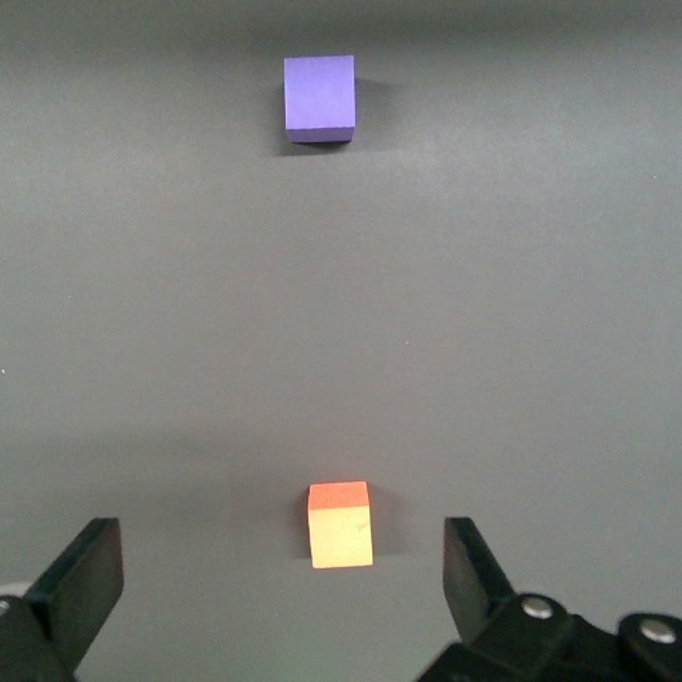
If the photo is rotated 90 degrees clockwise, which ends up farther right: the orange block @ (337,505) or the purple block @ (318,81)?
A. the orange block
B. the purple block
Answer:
B.
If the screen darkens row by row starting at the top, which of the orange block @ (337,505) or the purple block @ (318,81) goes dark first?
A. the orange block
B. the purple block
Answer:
B.
